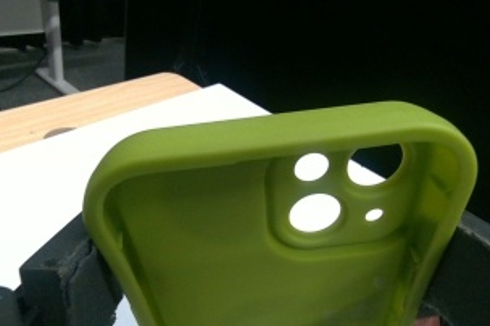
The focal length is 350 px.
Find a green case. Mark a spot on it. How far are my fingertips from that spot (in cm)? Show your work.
Where the fingertips would meet: pixel (270, 217), depth ~ 11.4 cm
Green case: pixel (274, 305), depth ~ 9.0 cm
Forward = object depth - fingertip depth = 9.0 - 11.4 = -2.4 cm
Right of the fingertips ~ -0.1 cm
Down from the fingertips ~ 2.1 cm
Straight-line distance = sqrt(forward**2 + right**2 + down**2) = sqrt((-2.4)**2 + (-0.1)**2 + 2.1**2) = 3.2 cm
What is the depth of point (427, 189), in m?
0.075
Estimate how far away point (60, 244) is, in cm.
7.0
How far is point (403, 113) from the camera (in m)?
0.065
